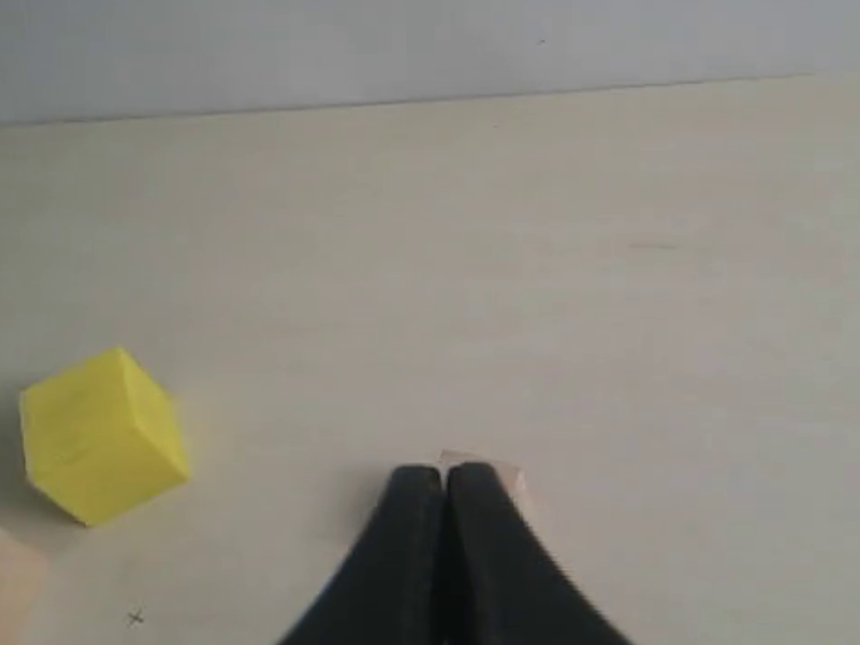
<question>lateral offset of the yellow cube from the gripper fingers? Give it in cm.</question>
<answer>16.4 to the left</answer>
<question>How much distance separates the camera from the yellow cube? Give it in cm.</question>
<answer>45.2</answer>
